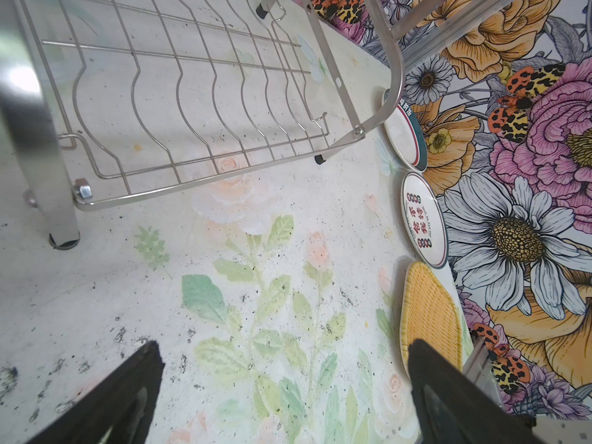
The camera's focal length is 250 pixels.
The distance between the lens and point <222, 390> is 0.22 m.
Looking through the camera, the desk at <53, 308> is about 0.16 m away.
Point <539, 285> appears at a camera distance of 0.59 m.
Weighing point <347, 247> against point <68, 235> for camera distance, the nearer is point <68, 235>.
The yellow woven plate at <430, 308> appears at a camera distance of 0.47 m.
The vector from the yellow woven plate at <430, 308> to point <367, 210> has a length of 0.21 m.
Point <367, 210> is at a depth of 0.45 m.
